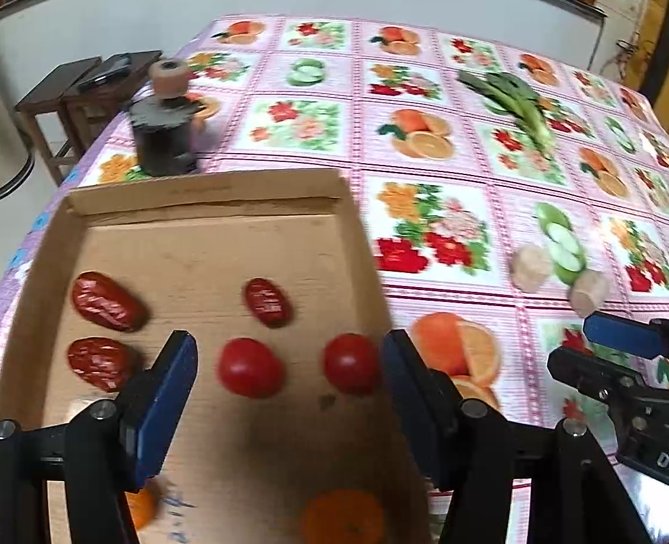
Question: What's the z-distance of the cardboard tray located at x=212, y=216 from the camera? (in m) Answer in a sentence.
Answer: The photo places the cardboard tray located at x=212, y=216 at a depth of 0.248 m.

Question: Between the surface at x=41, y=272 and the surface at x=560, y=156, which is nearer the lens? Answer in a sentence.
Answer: Between the surface at x=560, y=156 and the surface at x=41, y=272, the one more in the foreground is the surface at x=41, y=272.

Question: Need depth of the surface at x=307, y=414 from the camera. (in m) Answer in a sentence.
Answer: The surface at x=307, y=414 has a depth from the camera of 0.181 m.

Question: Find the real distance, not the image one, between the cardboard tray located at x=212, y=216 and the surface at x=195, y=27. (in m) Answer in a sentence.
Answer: As the crow flies, the cardboard tray located at x=212, y=216 to the surface at x=195, y=27 is 1.264 m.

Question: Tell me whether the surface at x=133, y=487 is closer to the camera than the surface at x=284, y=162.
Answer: Yes

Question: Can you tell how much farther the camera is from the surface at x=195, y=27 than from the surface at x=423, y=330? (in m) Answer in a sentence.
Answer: The camera's distance to the surface at x=195, y=27 is greater than its distance to the surface at x=423, y=330 by 0.847 m.

